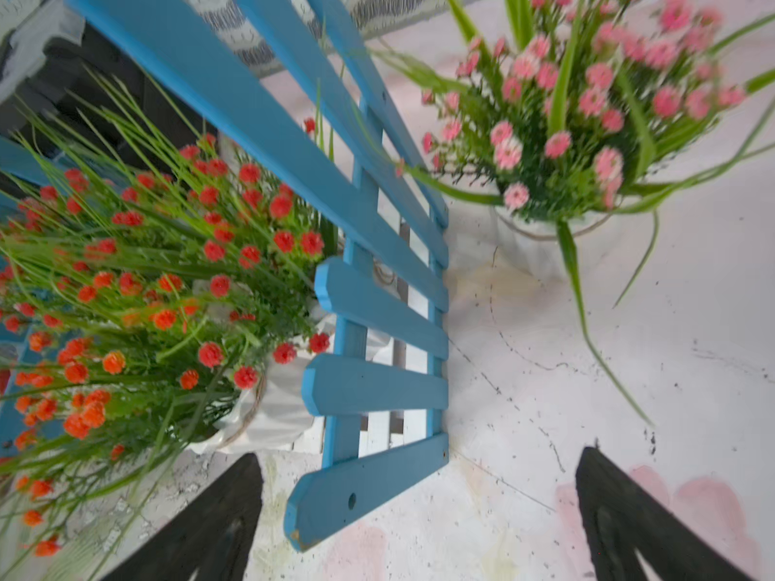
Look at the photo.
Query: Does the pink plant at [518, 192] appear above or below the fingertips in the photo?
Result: above
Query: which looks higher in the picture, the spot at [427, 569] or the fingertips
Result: the fingertips
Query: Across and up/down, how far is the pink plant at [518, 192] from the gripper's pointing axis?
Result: 0.045 m to the right, then 0.057 m up
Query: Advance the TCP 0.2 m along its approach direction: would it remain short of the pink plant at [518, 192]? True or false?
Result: false
